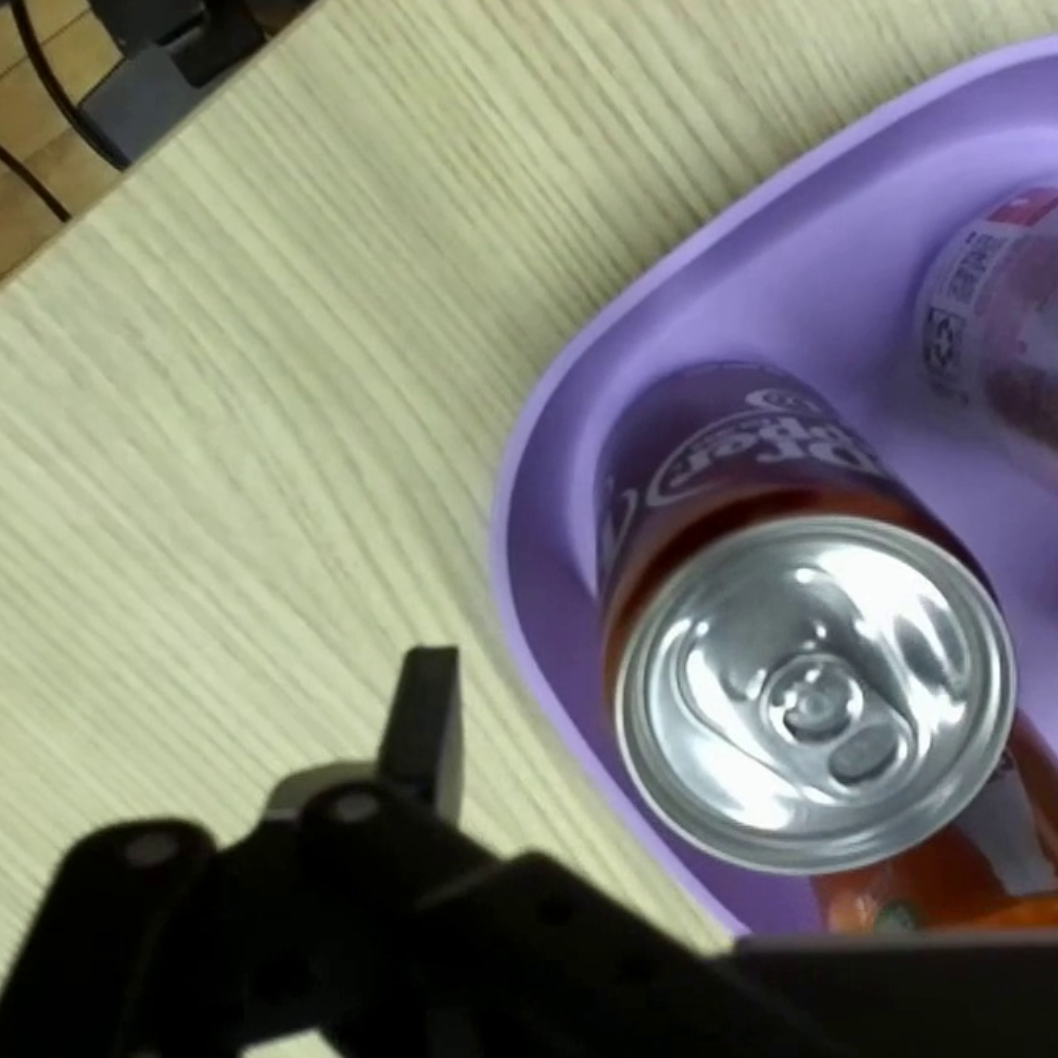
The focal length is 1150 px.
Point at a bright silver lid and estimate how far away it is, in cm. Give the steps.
Location: (815, 681)
Edge pixels: (615, 694), (1014, 694)
Apparent size = 1014 - 615 = 399 px
Physical size ≈ 5.3 cm
Depth = focal length * physical size / apparent size = 1150 * 5.3 / 399 = 15.3 cm
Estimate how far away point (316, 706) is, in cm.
27.6
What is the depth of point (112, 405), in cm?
25.1
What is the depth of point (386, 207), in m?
0.238
